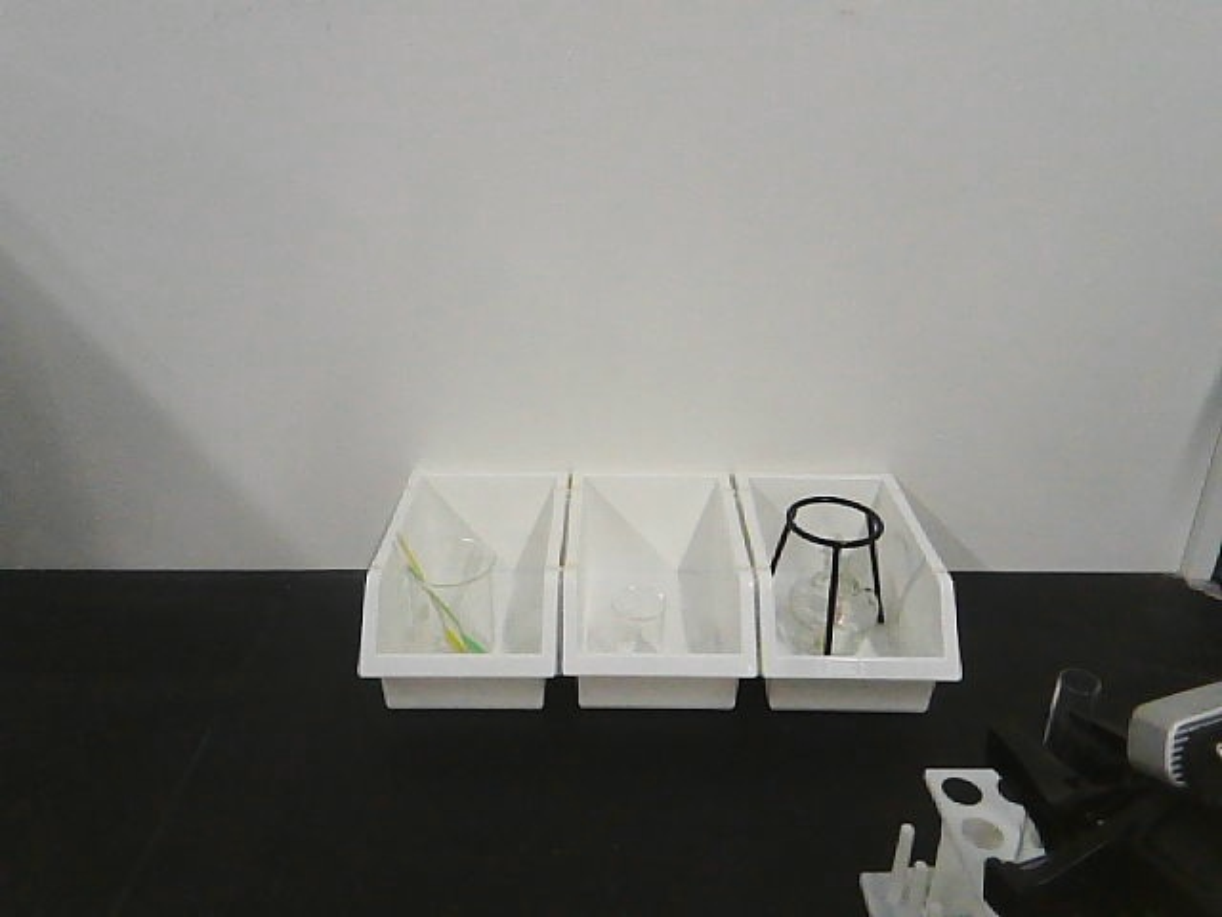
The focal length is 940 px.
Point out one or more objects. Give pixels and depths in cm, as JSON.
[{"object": "yellow green plastic dropper", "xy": [457, 633], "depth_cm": 84.6}, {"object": "black wire tripod stand", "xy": [833, 522], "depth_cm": 92.0}, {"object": "small clear glass beaker", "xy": [636, 610], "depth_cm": 88.4}, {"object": "clear glass flask", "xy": [806, 577], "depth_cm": 94.7}]
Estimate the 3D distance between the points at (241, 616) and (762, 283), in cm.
59.4
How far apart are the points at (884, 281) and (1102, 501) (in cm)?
32.8
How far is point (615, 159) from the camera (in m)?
0.80
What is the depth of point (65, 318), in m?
0.86
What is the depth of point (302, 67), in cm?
77.6
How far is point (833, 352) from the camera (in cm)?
86.7
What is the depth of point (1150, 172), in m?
0.80
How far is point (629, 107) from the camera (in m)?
0.78
